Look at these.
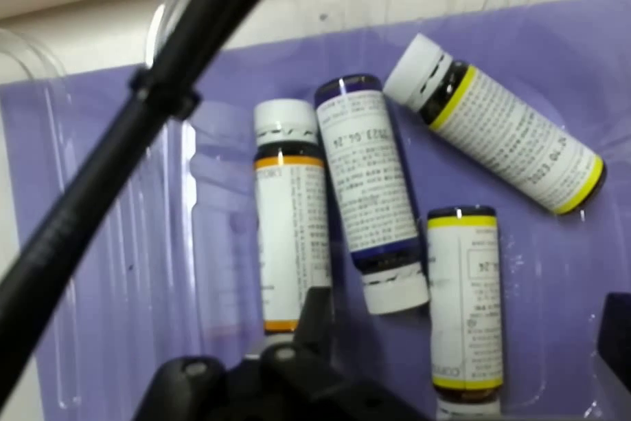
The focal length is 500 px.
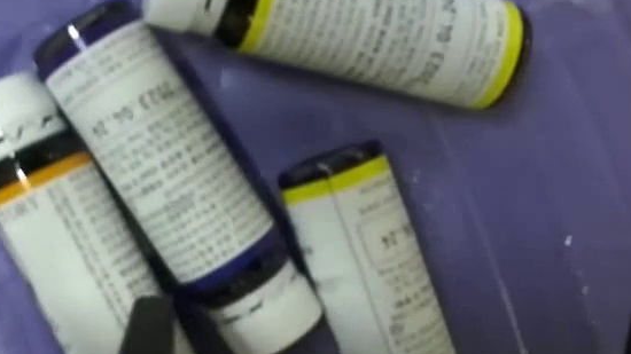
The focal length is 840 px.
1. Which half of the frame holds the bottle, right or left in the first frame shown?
right
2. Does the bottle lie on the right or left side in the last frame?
left
